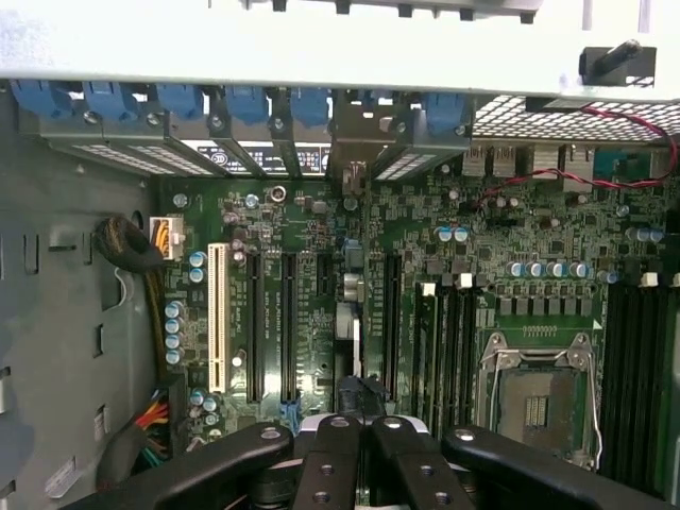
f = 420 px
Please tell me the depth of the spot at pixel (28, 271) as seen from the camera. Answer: Looking through the camera, the spot at pixel (28, 271) is about 143 mm away.
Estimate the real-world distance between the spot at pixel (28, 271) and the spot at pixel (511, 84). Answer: The estimated distance from the spot at pixel (511, 84) to the spot at pixel (28, 271) is 162 mm.
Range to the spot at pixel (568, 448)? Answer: The spot at pixel (568, 448) has a depth from the camera of 266 mm.
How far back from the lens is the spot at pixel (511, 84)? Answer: The estimated depth of the spot at pixel (511, 84) from the camera is 101 mm.
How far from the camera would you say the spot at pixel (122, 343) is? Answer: The camera is separated from the spot at pixel (122, 343) by 212 mm.
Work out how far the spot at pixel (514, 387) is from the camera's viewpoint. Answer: The estimated depth of the spot at pixel (514, 387) from the camera is 262 mm.
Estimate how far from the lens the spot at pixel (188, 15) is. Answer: From the lens, the spot at pixel (188, 15) is about 94 mm away.
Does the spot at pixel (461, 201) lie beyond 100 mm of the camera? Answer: yes
